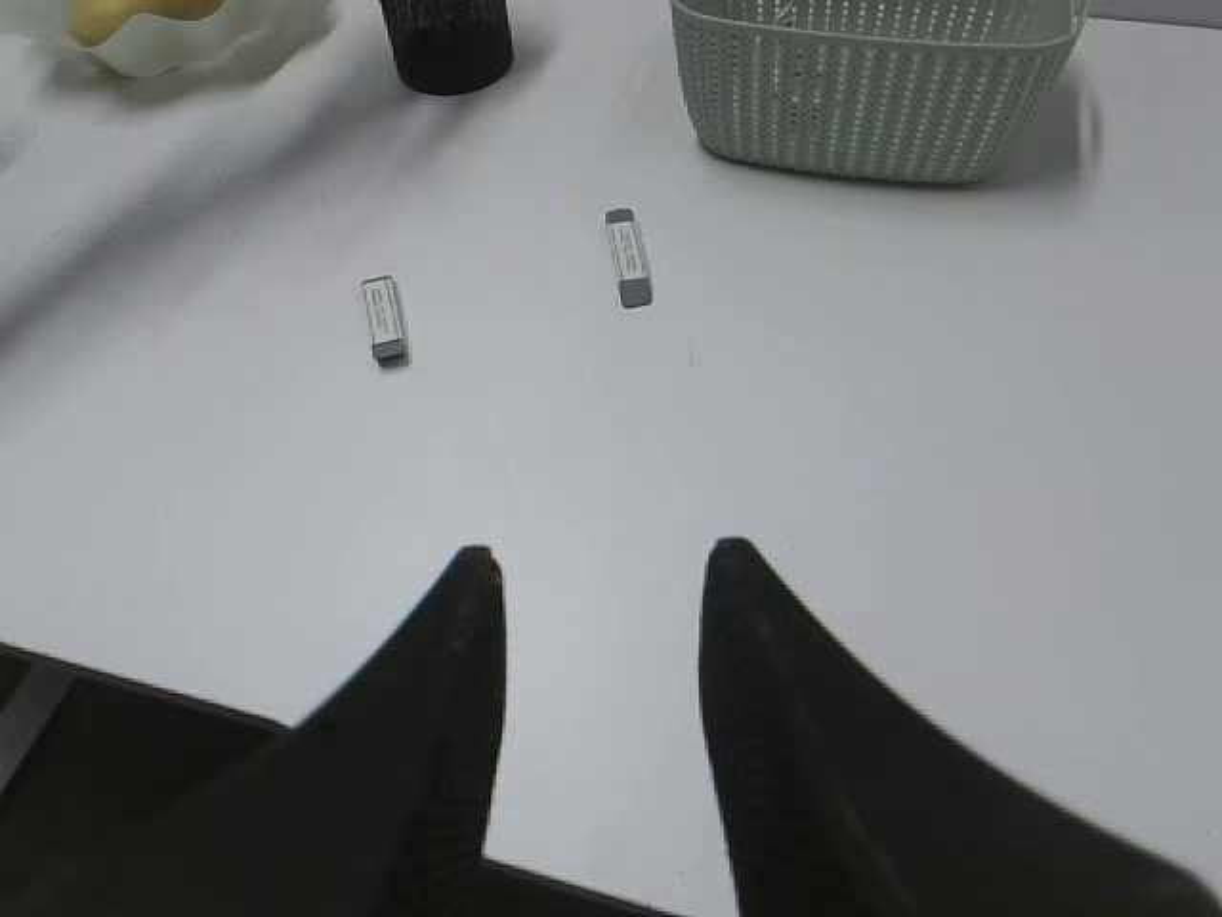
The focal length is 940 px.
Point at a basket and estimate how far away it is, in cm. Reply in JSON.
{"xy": [898, 90], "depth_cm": 44.6}
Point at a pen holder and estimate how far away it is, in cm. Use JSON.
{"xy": [451, 46], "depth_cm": 54.7}
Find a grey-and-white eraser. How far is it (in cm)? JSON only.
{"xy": [631, 258], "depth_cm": 45.7}
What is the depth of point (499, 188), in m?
0.511
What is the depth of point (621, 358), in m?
0.432
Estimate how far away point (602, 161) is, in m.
0.521
